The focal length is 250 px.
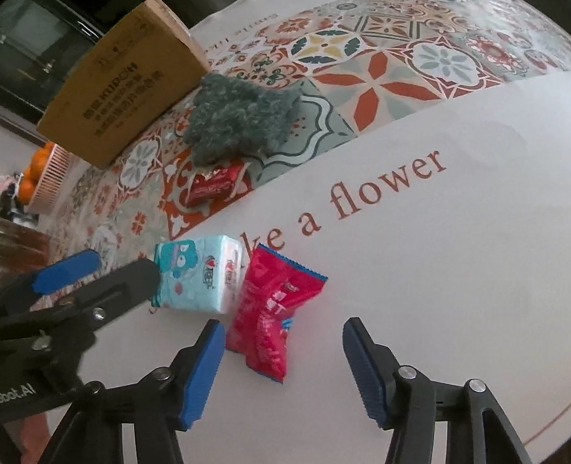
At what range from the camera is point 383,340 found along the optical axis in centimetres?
13.2

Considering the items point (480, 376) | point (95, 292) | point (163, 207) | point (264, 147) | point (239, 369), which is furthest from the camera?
point (163, 207)

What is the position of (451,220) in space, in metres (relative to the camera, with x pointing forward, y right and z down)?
(0.137, 0.106, -0.010)

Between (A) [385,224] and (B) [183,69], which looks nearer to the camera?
(A) [385,224]

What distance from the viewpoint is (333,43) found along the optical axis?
23.0 centimetres

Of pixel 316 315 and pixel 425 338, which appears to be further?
pixel 316 315

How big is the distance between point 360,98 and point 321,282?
159 millimetres

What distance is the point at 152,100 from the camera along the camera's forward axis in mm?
275

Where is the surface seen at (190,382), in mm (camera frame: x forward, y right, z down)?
(65, -30, 47)

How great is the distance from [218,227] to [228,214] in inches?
0.50

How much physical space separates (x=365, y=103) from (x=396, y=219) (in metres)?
0.107

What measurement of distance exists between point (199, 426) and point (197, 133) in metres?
0.258

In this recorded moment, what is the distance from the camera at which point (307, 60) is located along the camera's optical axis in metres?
0.232

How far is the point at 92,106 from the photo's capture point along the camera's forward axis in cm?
23.0

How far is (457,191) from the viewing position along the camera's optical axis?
140mm

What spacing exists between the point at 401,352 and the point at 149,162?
0.324 m

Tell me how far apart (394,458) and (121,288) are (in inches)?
4.27

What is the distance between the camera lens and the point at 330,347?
14.2 cm

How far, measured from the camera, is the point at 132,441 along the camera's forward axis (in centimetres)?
17.1

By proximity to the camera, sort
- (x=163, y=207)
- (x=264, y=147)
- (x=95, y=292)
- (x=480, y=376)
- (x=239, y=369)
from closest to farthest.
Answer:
(x=95, y=292), (x=480, y=376), (x=239, y=369), (x=264, y=147), (x=163, y=207)

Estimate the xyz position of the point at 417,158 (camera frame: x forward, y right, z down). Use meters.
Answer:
(0.157, 0.093, -0.054)

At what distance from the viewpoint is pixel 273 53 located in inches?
10.24

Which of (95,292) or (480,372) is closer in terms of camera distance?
(95,292)
